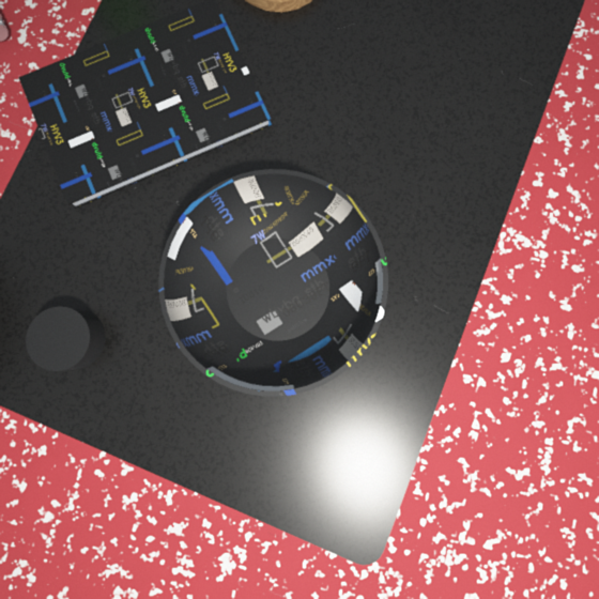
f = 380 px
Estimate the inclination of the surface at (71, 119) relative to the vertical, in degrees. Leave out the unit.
90
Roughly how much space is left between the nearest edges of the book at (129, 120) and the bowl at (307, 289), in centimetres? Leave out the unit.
6.5
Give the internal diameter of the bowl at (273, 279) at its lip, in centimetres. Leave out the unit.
15.4
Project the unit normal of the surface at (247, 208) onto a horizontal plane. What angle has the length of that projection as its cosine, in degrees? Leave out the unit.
38
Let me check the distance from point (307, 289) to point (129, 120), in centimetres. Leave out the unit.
21.2
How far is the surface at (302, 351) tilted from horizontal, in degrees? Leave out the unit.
42
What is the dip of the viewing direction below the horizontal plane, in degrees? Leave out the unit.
84
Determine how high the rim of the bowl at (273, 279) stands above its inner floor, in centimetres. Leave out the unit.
5.0
